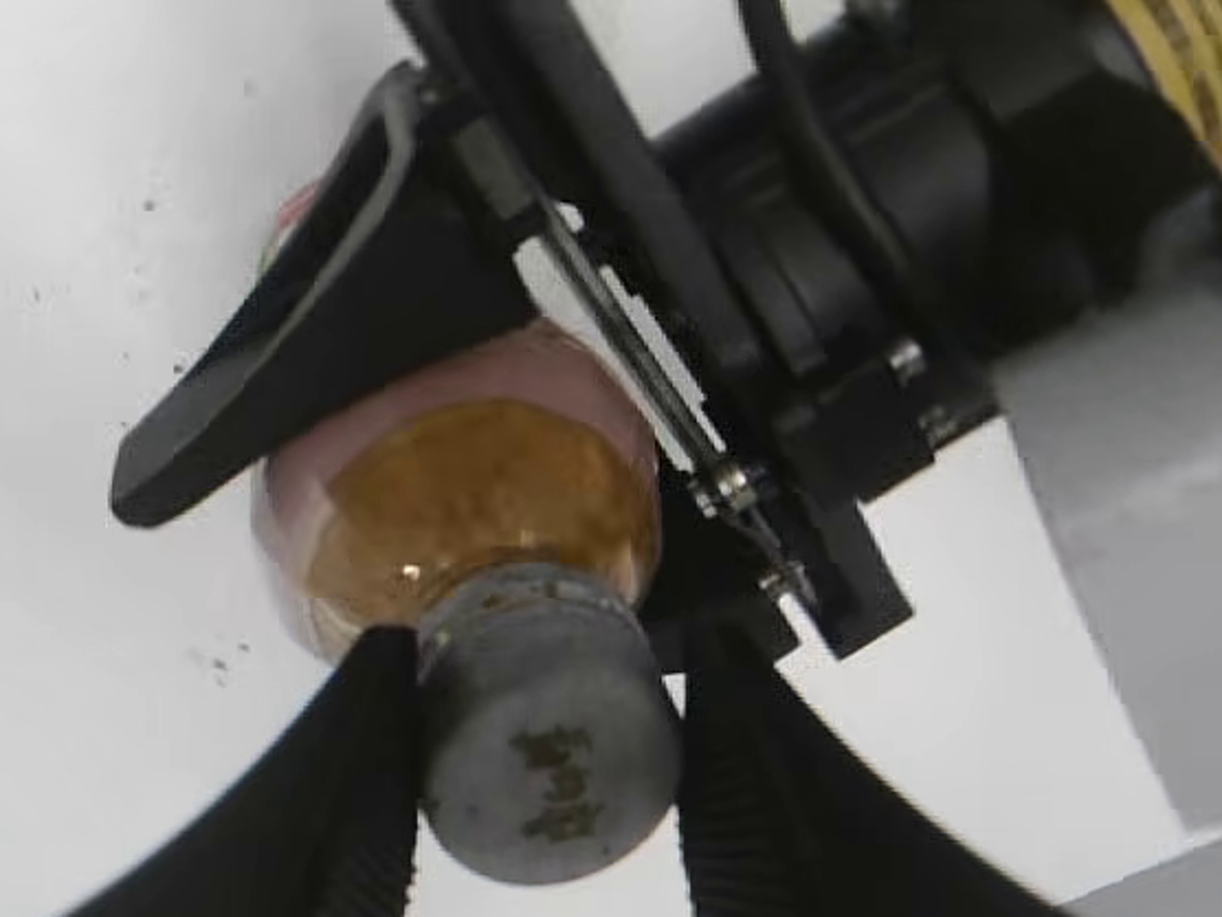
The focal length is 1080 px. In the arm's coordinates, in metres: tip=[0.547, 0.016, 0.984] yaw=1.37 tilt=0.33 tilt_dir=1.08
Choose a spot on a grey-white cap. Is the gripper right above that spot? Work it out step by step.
Grey-white cap: pixel (543, 755)
Going straight down, the gripper lands at: (555, 714)
Error right in the image ≈ -0.005 m
Error up in the image ≈ 0.006 m (as if seen from straight overhead; perspective puts the point's pixel below the landing spot)
Image right, in the arm's axes = (cos(yaw), sin(yaw)) = (cos(1.37), sin(1.37)) = (0.199, 0.980)
Image up, in the arm's axes = (-sin(yaw), cos(yaw)) = (-0.980, 0.199)
Move = error right * image right + error up * image up = -0.005 * (0.199, 0.980) + 0.006 * (-0.980, 0.199) = (-0.007, -0.004) m
Goal = tip + move = (0.547, 0.016) + (-0.007, -0.004) = (0.540, 0.012) m
Length of the move = sqrt((-0.007)^2 + (-0.004)^2) = 0.008 m
Lined up (within 0.02 m)? 0.008 < 0.02, so yes
